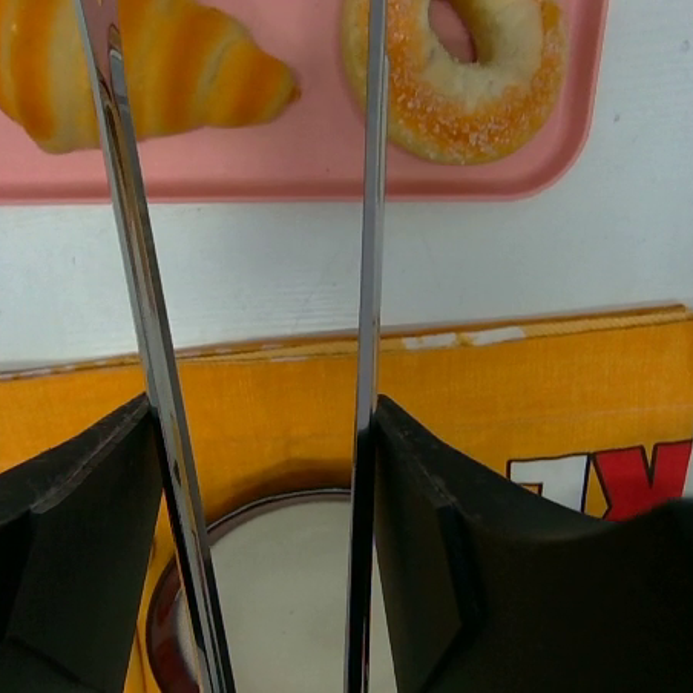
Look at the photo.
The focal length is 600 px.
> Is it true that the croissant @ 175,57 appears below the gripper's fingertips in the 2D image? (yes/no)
No.
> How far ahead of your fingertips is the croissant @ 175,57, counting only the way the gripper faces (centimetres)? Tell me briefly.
About 13.6 centimeters, forward only.
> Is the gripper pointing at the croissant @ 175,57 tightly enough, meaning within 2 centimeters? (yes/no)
no
